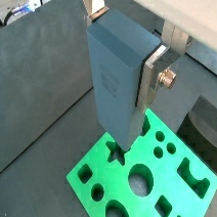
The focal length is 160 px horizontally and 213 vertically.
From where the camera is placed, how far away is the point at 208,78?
1.704ft

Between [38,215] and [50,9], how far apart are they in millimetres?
321

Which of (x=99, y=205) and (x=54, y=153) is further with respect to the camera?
(x=54, y=153)

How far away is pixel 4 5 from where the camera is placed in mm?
638

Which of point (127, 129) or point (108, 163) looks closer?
point (127, 129)

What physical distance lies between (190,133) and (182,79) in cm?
17.3

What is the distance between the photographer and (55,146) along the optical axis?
415 mm

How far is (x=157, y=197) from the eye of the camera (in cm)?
31.4

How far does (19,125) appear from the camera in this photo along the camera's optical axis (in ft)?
1.218

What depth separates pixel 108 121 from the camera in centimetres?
18.0

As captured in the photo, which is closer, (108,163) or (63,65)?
(108,163)

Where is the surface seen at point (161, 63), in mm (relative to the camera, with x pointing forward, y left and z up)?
(104, -34, 22)

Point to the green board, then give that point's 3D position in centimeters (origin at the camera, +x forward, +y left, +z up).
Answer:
(193,200), at (31.1, -16.7, -13.6)

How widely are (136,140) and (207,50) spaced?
40.8 centimetres

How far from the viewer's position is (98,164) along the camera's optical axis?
0.344 m

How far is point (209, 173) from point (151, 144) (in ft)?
0.414

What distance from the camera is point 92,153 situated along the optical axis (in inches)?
13.96

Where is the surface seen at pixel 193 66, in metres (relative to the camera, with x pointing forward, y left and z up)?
(0.544, -0.290, 0.109)
